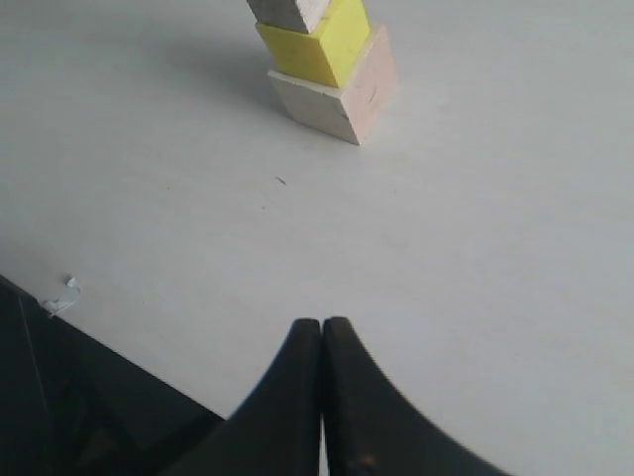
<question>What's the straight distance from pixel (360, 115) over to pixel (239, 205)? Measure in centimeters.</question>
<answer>They're about 15 centimeters apart.</answer>
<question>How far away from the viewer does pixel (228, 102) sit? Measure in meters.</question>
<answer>I'd say 0.54 meters.</answer>
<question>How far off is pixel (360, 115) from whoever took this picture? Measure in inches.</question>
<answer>Depth: 18 inches.</answer>
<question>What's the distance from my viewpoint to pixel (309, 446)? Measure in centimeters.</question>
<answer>About 7 centimeters.</answer>
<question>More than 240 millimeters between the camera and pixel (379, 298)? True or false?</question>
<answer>true</answer>
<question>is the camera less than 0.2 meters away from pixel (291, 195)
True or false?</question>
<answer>false</answer>
